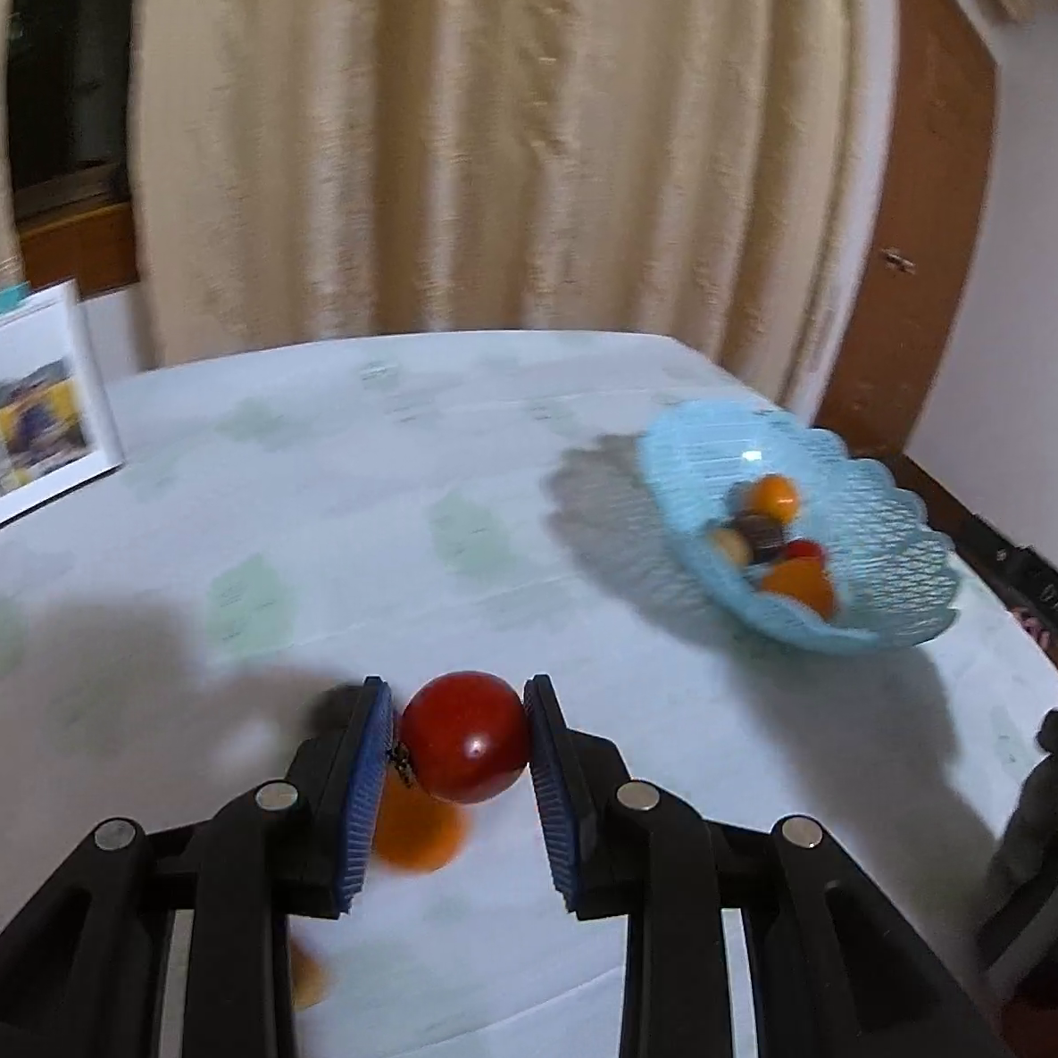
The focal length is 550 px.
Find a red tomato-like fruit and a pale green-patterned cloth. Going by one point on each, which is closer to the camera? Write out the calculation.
Red tomato-like fruit: pixel (464, 729), depth: about 10.6 cm
Pale green-patterned cloth: pixel (395, 508), depth: about 31.2 cm
Comparison: 10.6 < 31.2
Closer to the camera: red tomato-like fruit
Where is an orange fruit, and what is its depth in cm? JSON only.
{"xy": [802, 580], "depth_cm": 24.0}
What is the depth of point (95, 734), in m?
0.188
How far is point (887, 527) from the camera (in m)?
0.285
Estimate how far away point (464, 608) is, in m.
0.260
